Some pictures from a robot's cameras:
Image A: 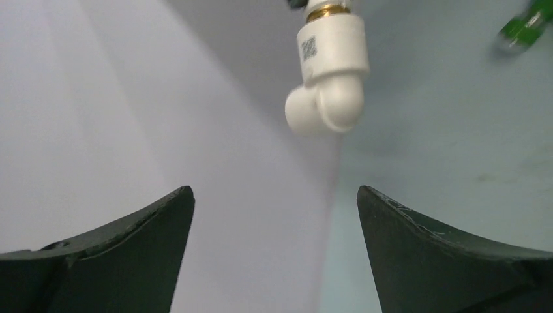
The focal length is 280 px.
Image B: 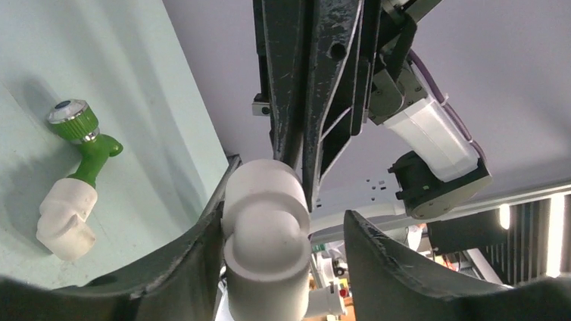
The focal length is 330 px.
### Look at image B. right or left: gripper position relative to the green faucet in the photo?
Right.

